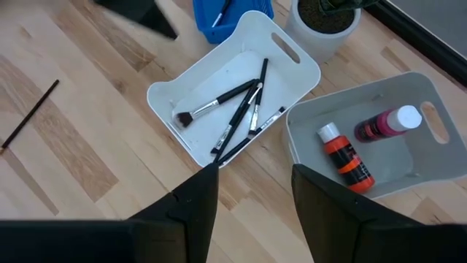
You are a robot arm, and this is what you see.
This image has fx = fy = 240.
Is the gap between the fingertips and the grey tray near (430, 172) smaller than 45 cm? Yes.
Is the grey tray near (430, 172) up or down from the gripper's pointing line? Down.
